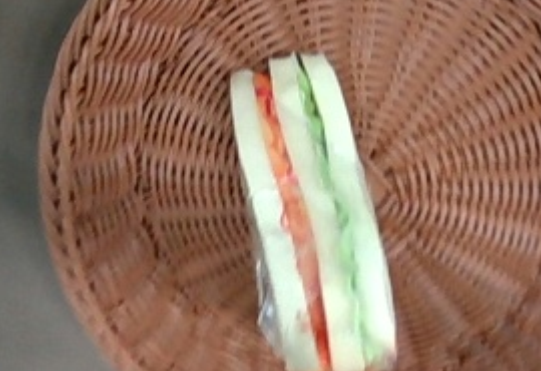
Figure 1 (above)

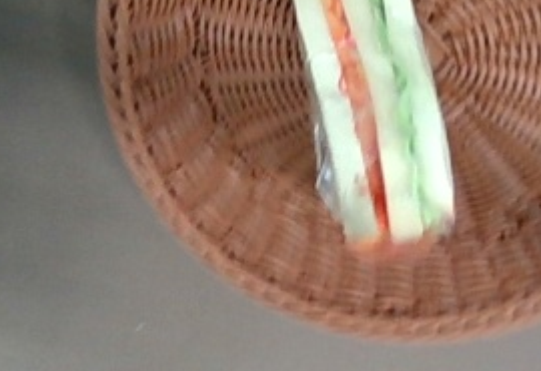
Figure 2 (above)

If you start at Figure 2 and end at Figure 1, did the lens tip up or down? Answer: Up
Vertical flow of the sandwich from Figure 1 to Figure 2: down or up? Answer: Up
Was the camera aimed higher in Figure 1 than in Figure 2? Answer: Yes
